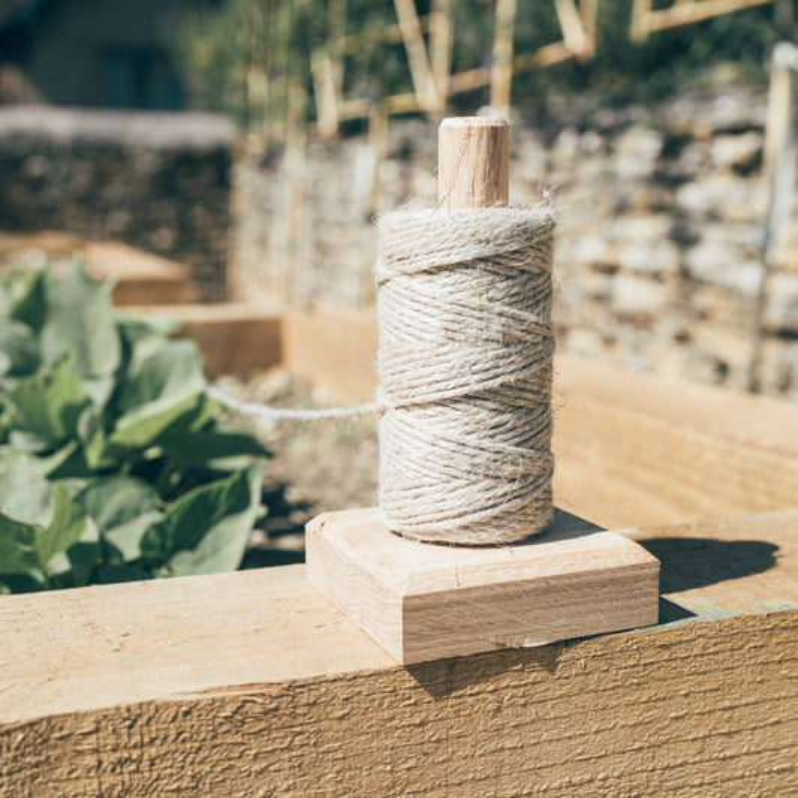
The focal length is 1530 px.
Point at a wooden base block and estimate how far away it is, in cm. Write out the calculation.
Pixel: (481, 587)
Endpoints: (307, 575), (658, 593)
Apparent size = sqrt((658 - 307)^2 + (593 - 575)^2) = 351 px
Actual size: about 11.9 cm
Depth = focal length * actual size / apparent size = 1530 * 11.9 / 351 = 51.9 cm
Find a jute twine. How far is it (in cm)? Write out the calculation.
Pixel: (466, 373)
Endpoints: (466, 211), (469, 544)
Apparent size = sqrt((469 - 466)^2 + (544 - 211)^2) = 333 px
Actual size: about 11.6 cm
Depth = focal length * actual size / apparent size = 1530 * 11.6 / 333 = 53.3 cm
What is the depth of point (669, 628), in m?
0.532
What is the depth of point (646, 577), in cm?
52.8
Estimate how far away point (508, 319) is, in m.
0.535
